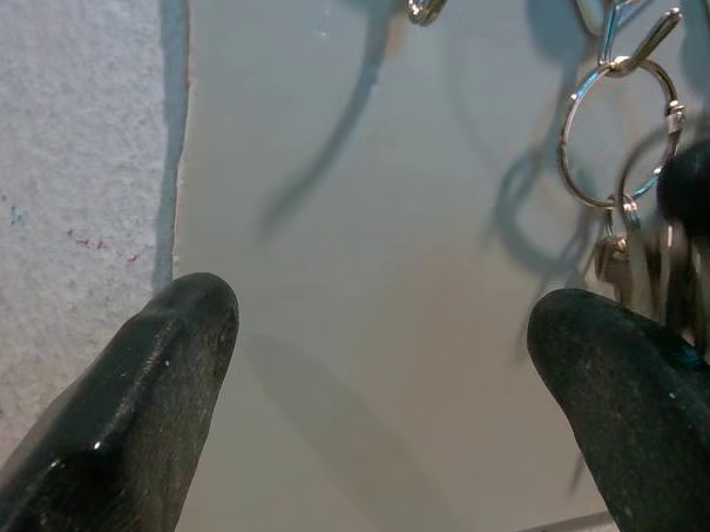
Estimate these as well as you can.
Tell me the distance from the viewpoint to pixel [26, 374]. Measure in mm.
125

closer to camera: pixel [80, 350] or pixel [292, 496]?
pixel [80, 350]

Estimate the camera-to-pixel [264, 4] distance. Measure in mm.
121

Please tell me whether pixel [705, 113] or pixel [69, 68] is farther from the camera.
pixel [705, 113]

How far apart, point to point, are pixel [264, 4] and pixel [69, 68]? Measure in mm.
50

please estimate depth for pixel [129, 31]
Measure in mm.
114

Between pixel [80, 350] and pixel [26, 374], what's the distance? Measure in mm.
14

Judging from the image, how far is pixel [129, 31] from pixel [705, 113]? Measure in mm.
196

